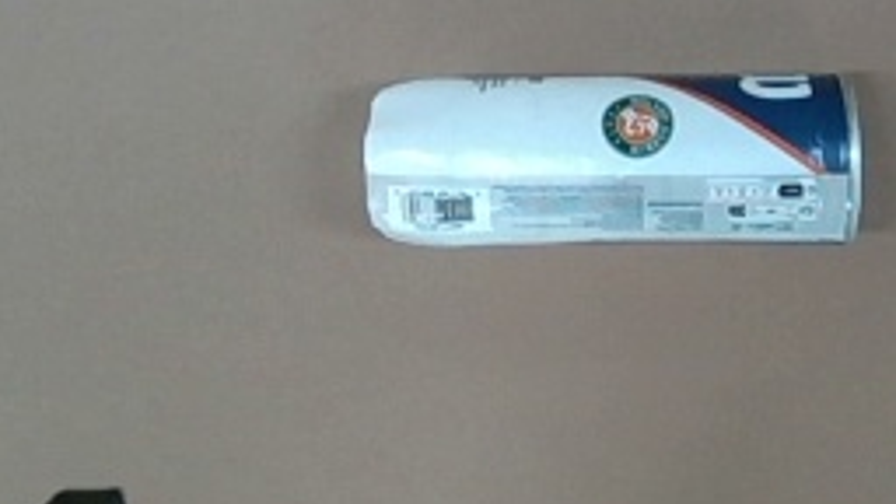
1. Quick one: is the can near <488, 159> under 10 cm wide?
Yes
